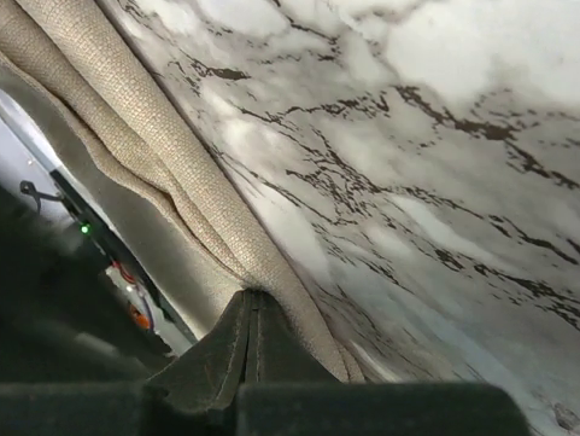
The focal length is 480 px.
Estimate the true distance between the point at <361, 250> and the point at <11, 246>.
9.2 centimetres
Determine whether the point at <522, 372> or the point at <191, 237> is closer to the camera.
the point at <522, 372>
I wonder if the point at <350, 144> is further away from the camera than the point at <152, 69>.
no
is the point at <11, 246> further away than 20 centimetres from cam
no
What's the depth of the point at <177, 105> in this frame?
12.5 centimetres
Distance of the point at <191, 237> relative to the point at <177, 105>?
3.9 centimetres
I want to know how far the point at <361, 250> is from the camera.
9.7 centimetres
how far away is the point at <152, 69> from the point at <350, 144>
6.9 centimetres
